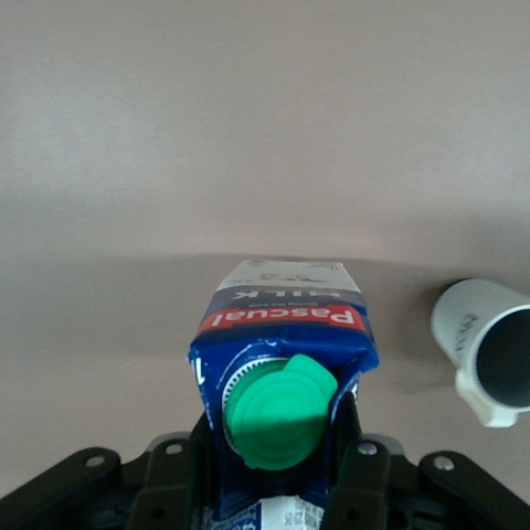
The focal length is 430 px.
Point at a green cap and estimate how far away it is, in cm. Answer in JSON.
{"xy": [277, 403], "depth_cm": 12.1}
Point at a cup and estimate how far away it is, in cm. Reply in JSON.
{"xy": [520, 347], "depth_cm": 37.0}
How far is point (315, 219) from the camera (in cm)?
37.4
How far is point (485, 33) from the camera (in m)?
0.348
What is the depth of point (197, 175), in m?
0.363
